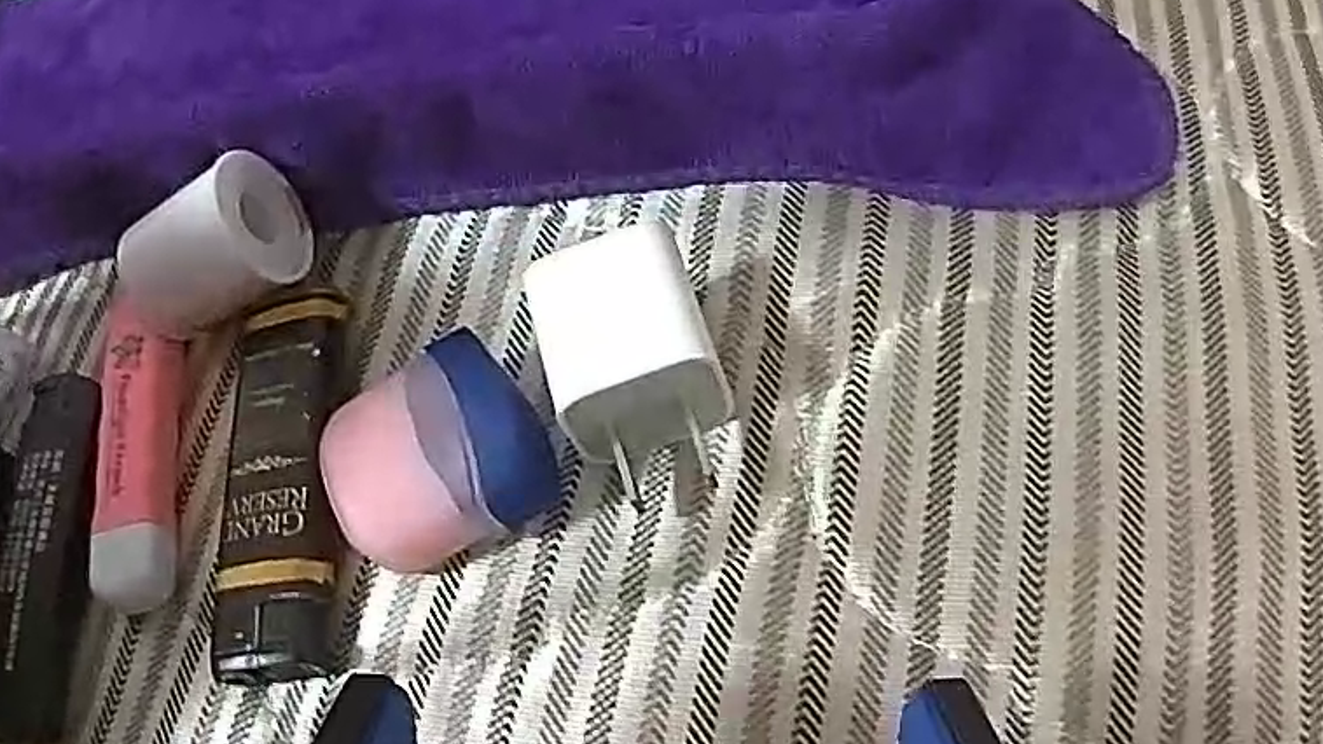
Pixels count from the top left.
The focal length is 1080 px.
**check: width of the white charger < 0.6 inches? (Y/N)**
N

